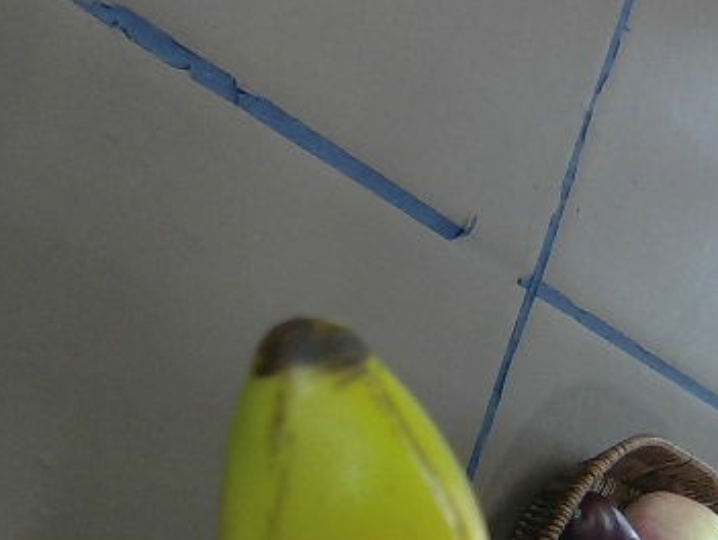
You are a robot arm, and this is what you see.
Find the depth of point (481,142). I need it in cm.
~52.6 cm
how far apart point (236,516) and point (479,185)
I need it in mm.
~406 mm
